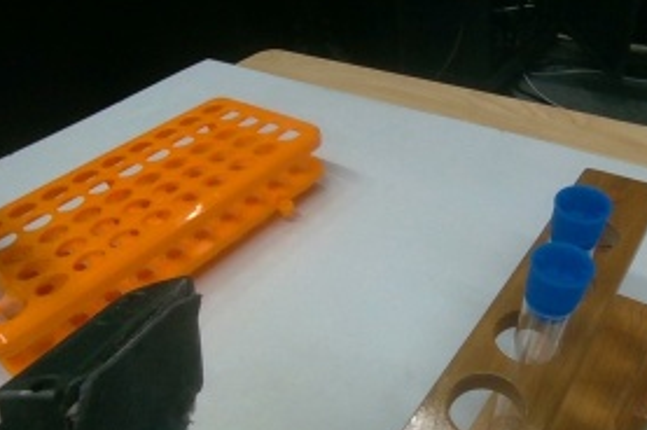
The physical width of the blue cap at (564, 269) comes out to 15 millimetres.
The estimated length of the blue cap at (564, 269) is 21 millimetres.
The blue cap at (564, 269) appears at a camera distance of 137 millimetres.
